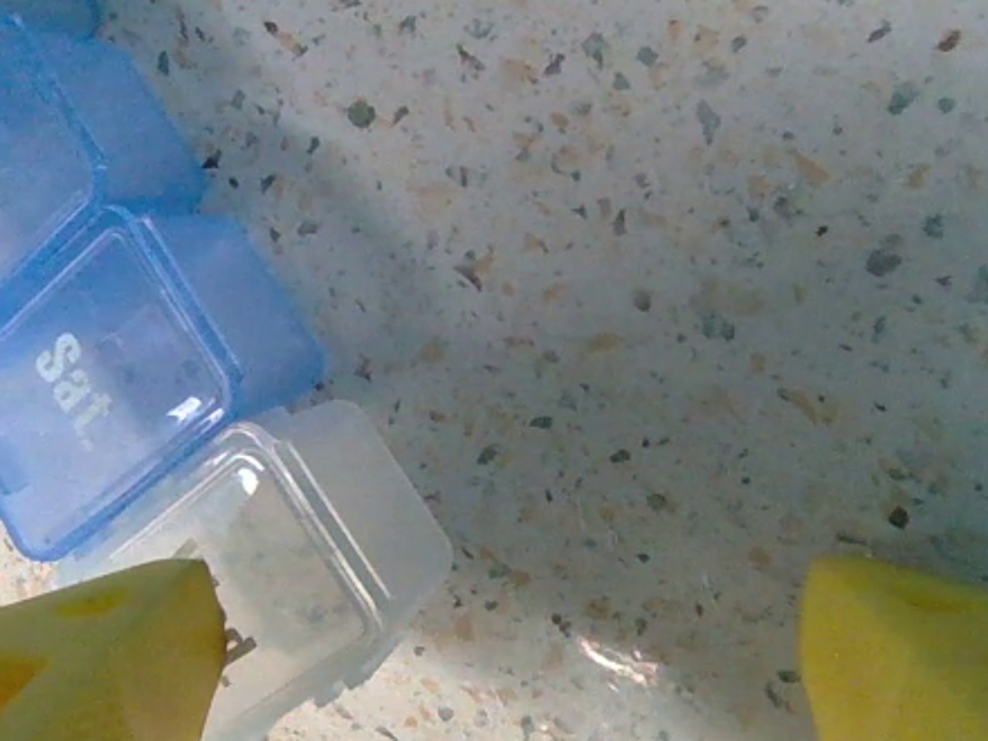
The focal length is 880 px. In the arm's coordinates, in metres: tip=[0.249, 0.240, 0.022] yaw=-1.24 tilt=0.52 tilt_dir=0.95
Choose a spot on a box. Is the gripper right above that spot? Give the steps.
Box: pixel (43, 293)
Going straight down, the gripper lands at: (541, 558)
Error right in the picture ≈ -0.054 m
Error up in the picture ≈ 0.033 m
Picture right, in the arm's axes = (cos(yaw), sin(yaw)) = (cos(-1.24), sin(-1.24)) = (0.325, -0.946)
Picture up, in the arm's axes = (-sin(yaw), cos(yaw)) = (0.946, 0.325)
Move = error right × picture right + error up × picture up = -0.054 × (0.325, -0.946) + 0.033 × (0.946, 0.325) = (0.014, 0.062) m
Target = tip + move = (0.249, 0.240) + (0.014, 0.062) = (0.263, 0.302) m
Length of the move = √(0.014² + 0.062²) = 0.064 m
Lined up (within 0.02 m)? 0.064 ≥ 0.02, so no
